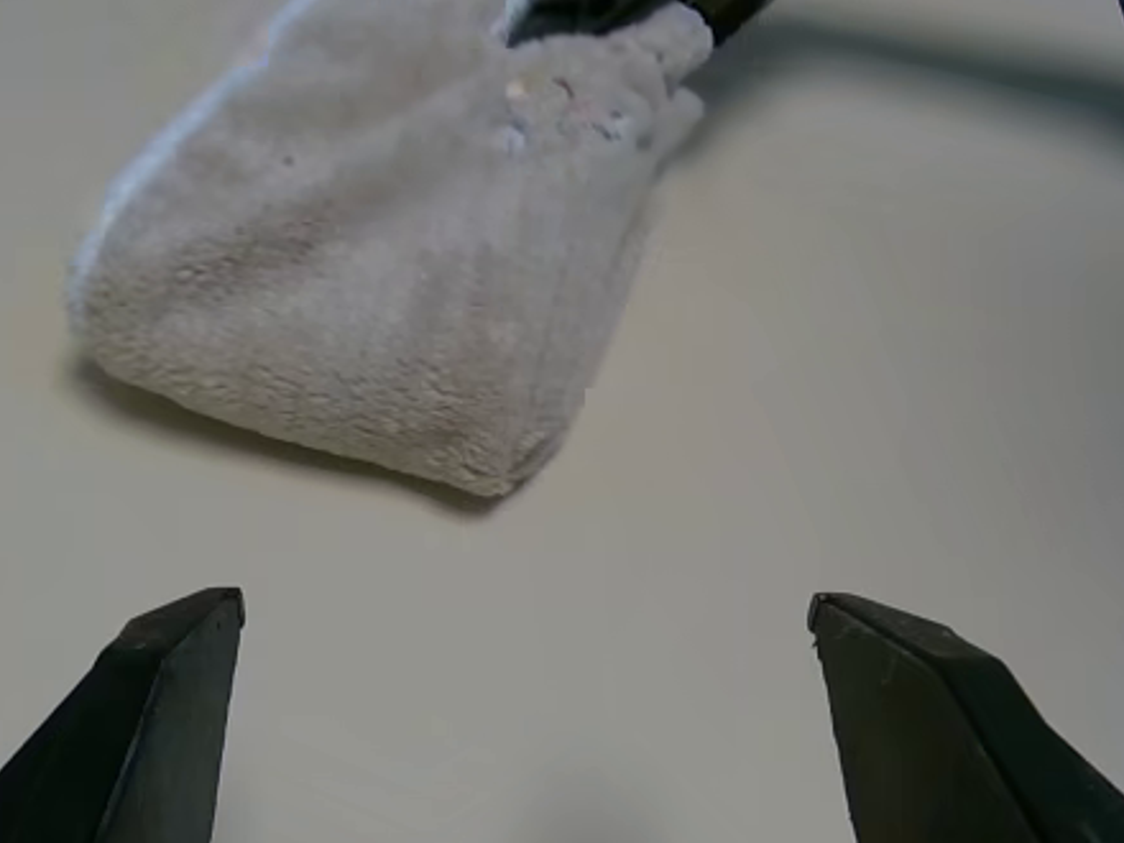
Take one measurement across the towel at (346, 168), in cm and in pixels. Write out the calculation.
Real size ≈ 13.1 cm
Endpoints: (195, 105), (627, 285)
Size in the image = √((627 - 195)² + (285 - 105)²) = 468 px
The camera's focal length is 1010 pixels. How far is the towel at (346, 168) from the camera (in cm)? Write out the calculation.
Distance = focal length · real size / size in the image = 1010 · 13.1 / 468 = 28.3 cm
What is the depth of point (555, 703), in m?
0.21
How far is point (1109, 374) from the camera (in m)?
0.28
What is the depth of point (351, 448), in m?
0.25
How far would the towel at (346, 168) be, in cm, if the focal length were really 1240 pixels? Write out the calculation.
Distance = focal length · real size / size in the image = 1240 · 13.1 / 468 = 34.7 cm
